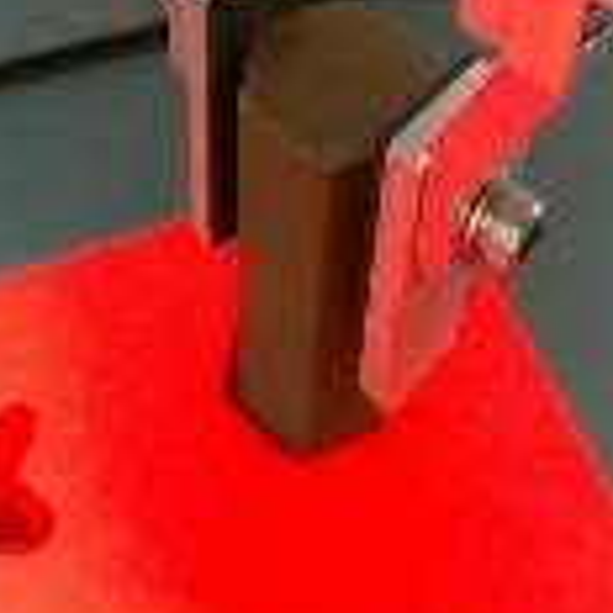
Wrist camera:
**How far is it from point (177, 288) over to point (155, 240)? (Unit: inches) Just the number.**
0.5

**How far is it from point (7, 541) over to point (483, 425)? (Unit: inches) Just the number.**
3.9

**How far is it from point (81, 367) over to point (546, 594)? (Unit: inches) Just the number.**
3.7

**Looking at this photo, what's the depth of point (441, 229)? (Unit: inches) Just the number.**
4.5

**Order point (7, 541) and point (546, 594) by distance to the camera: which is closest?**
point (546, 594)

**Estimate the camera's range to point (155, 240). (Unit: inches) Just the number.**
7.3

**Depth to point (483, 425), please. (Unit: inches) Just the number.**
6.2

